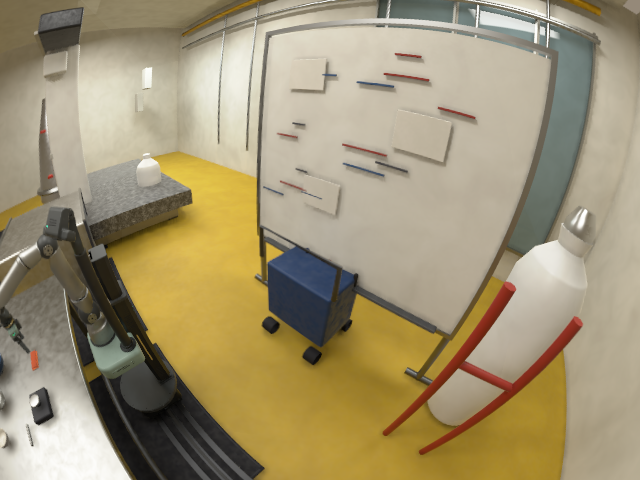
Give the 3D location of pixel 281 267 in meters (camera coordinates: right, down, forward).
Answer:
(-0.258, 0.184, 1.672)

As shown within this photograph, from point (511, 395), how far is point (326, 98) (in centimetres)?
174.3

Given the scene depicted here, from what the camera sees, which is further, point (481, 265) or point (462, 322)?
point (462, 322)

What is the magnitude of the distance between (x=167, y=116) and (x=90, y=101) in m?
2.764

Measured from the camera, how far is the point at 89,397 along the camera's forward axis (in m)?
0.581

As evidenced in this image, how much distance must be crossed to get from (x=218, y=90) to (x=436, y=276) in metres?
6.287

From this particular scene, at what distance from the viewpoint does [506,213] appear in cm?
95.8

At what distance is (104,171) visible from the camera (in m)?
3.954

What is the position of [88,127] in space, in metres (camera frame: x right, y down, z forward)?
(-6.657, -3.235, 4.557)

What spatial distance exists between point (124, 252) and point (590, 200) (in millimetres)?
5910

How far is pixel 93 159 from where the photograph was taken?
5.098 meters

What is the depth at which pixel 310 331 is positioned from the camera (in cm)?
169.3

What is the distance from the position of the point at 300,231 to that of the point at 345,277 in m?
0.485

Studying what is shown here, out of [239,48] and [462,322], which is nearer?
[462,322]

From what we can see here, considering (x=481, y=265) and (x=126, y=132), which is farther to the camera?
(x=126, y=132)

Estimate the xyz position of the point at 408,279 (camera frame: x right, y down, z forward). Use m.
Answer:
(0.528, 0.236, 1.433)

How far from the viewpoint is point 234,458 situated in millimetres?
1048

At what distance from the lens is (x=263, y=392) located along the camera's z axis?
1511 mm

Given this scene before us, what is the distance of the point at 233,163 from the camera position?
5687mm

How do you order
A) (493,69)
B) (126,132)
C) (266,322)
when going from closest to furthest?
1. (493,69)
2. (266,322)
3. (126,132)

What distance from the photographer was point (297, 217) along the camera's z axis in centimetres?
182.3

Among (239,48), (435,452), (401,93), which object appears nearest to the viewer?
(401,93)

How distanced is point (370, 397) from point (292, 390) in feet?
1.843
